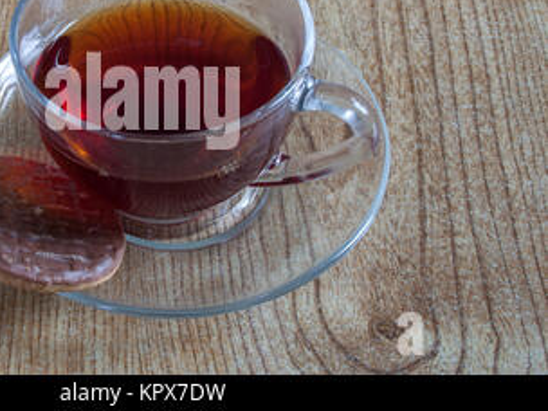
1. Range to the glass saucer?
Roughly 46 cm
